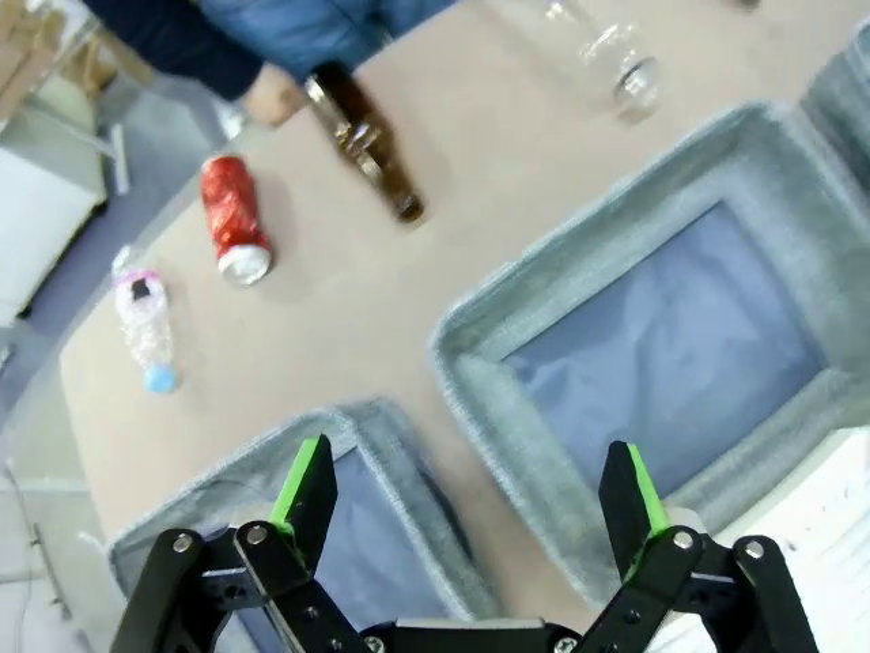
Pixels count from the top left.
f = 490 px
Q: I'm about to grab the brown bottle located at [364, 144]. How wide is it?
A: 2 inches
